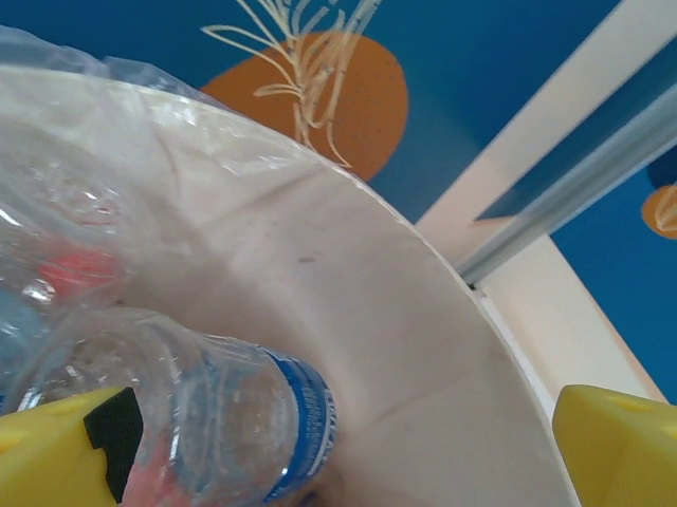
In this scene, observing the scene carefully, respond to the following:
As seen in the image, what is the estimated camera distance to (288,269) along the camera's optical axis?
0.209 metres

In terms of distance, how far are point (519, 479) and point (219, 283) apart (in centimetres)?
16.5

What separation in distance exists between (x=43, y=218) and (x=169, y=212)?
0.048 meters

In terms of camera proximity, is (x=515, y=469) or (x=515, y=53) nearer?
(x=515, y=469)

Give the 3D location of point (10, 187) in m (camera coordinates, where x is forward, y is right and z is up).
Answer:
(0.143, -0.115, 0.023)

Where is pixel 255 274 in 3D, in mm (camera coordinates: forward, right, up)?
(217, -44, -11)

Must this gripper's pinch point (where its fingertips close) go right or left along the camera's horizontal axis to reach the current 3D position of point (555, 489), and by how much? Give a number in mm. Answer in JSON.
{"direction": "right", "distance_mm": 68}

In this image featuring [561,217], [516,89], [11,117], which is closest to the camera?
[11,117]

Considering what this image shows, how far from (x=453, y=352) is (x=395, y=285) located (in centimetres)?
3.7

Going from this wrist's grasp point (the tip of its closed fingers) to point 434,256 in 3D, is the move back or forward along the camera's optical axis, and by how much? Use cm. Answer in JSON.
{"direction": "forward", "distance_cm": 7.4}

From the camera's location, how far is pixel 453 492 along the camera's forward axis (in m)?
0.171

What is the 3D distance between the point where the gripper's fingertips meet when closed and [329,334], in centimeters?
12.5

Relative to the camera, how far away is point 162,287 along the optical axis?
218mm

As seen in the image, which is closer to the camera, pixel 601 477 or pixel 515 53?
pixel 601 477

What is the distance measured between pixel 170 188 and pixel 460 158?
25.7cm

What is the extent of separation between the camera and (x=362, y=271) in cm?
19.2

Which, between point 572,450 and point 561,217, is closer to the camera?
point 572,450

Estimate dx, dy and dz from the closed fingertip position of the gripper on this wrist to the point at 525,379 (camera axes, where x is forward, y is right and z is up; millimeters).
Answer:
(53, 64, -10)

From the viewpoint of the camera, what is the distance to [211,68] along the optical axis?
185 mm

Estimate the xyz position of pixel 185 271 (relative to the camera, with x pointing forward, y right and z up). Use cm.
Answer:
(21.7, -8.0, -1.0)

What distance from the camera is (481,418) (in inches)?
6.46

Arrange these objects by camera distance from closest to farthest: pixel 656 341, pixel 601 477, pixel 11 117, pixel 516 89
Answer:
pixel 601 477 < pixel 11 117 < pixel 516 89 < pixel 656 341

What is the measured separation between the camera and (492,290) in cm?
65.5

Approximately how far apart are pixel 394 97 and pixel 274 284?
0.135m

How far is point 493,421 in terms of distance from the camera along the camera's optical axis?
0.523ft

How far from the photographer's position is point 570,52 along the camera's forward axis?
291 millimetres

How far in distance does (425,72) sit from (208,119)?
0.485 ft
